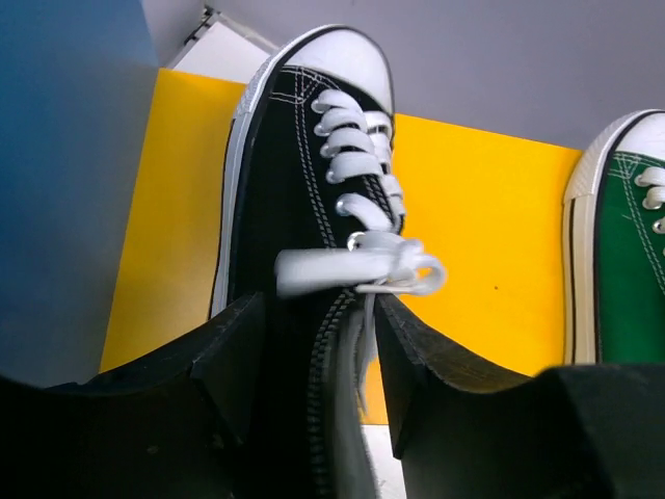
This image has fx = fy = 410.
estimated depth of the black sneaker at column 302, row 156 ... 0.174 metres
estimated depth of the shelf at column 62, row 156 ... 0.146 metres
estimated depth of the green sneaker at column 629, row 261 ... 0.244 metres
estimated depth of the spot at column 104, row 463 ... 0.053 metres
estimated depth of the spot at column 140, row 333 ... 0.205 metres
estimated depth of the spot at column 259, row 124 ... 0.176 metres
